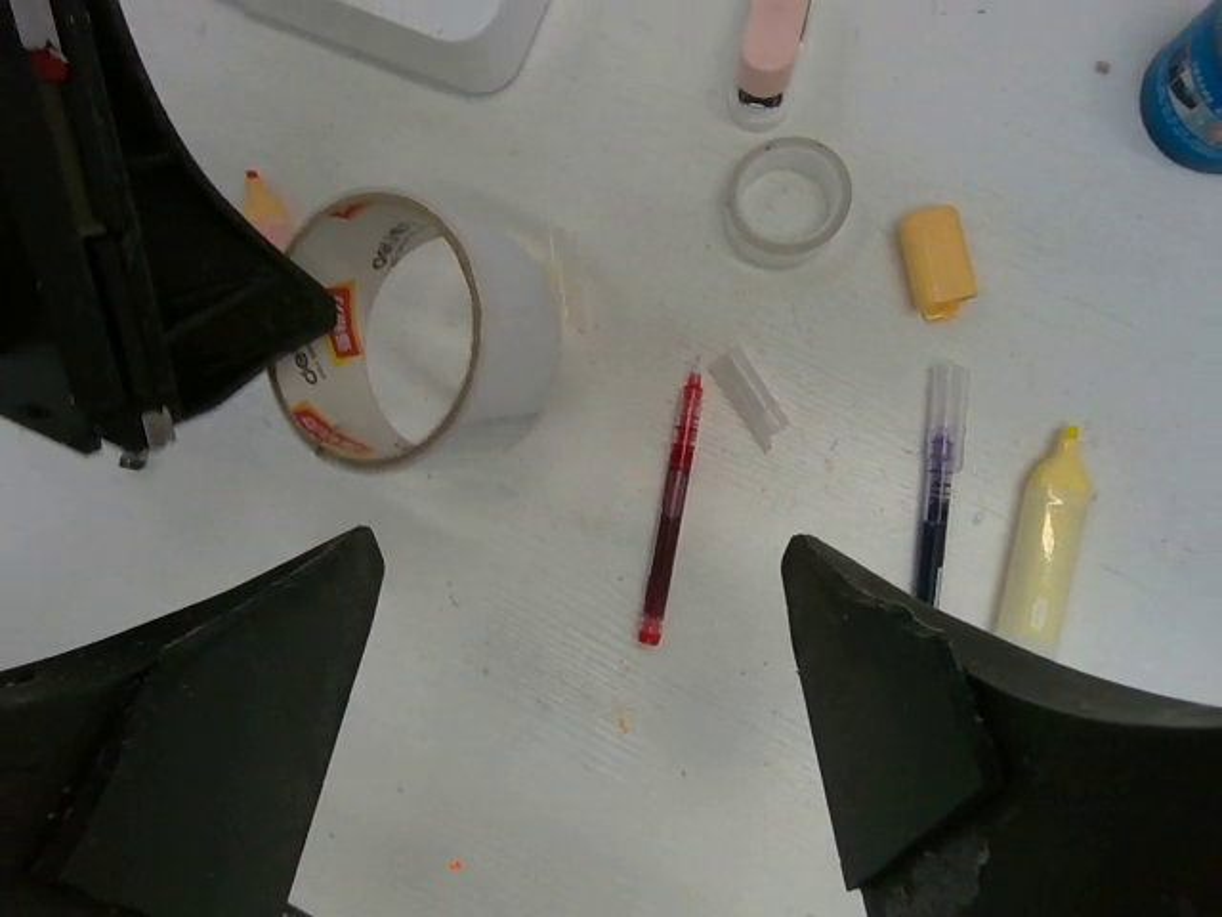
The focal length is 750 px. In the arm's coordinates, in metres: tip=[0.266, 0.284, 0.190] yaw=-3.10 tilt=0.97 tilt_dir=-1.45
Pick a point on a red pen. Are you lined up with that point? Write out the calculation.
Red pen: pixel (669, 507)
Where the gripper would land if it went straight down: (645, 538)
Offset right in the picture: about 0.011 m
Offset up in the picture: about 0.014 m
Picture right, in the arm's axes = (cos(yaw), sin(yaw)) = (cos(-3.10), sin(-3.10)) = (-0.999, -0.042)
Picture up, in the arm's axes = (-sin(yaw), cos(yaw)) = (0.042, -0.999)
Move = offset right * picture right + offset up * picture up = 0.011 * (-0.999, -0.042) + 0.014 * (0.042, -0.999) = (-0.010, -0.014) m
New position = tip + move = (0.266, 0.284) + (-0.010, -0.014) = (0.256, 0.270) m
Length of the move = sqrt((-0.010)^2 + (-0.014)^2) = 0.017 m
Lined up (within 0.02 m)? 0.017 < 0.02, so yes
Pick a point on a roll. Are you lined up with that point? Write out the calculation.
Roll: pixel (449, 325)
Where the gripper would land if it went straight down: (645, 538)
Offset right in the picture: about -0.088 m
Offset up in the picture: about 0.094 m
Picture right, in the arm's axes = (cos(yaw), sin(yaw)) = (cos(-3.10), sin(-3.10)) = (-0.999, -0.042)
Picture up, in the arm's axes = (-sin(yaw), cos(yaw)) = (0.042, -0.999)
Move = offset right * picture right + offset up * picture up = -0.088 * (-0.999, -0.042) + 0.094 * (0.042, -0.999) = (0.092, -0.090) m
New position = tip + move = (0.266, 0.284) + (0.092, -0.090) = (0.358, 0.194) m
Length of the move = sqrt(0.092^2 + (-0.090)^2) = 0.129 m
Lined up (within 0.02 m)? 0.129 >= 0.02, so no
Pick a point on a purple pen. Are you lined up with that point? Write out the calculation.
Purple pen: pixel (936, 488)
Where the gripper would land if it went straight down: (645, 538)
Offset right in the picture: about 0.119 m
Offset up in the picture: about 0.022 m
Picture right, in the arm's axes = (cos(yaw), sin(yaw)) = (cos(-3.10), sin(-3.10)) = (-0.999, -0.042)
Picture up, in the arm's axes = (-sin(yaw), cos(yaw)) = (0.042, -0.999)
Move = offset right * picture right + offset up * picture up = 0.119 * (-0.999, -0.042) + 0.022 * (0.042, -0.999) = (-0.118, -0.027) m
New position = tip + move = (0.266, 0.284) + (-0.118, -0.027) = (0.148, 0.257) m
Length of the move = sqrt((-0.118)^2 + (-0.027)^2) = 0.121 m
Lined up (within 0.02 m)? 0.121 >= 0.02, so no
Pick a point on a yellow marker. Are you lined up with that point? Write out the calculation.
Yellow marker: pixel (1047, 535)
Where the gripper would land if it went straight down: (645, 538)
Offset right in the picture: about 0.161 m
Offset up in the picture: about 0.002 m
Picture right, in the arm's axes = (cos(yaw), sin(yaw)) = (cos(-3.10), sin(-3.10)) = (-0.999, -0.042)
Picture up, in the arm's axes = (-sin(yaw), cos(yaw)) = (0.042, -0.999)
Move = offset right * picture right + offset up * picture up = 0.161 * (-0.999, -0.042) + 0.002 * (0.042, -0.999) = (-0.161, -0.009) m
New position = tip + move = (0.266, 0.284) + (-0.161, -0.009) = (0.105, 0.275) m
Length of the move = sqrt((-0.161)^2 + (-0.009)^2) = 0.161 m
Lined up (within 0.02 m)? 0.161 >= 0.02, so no
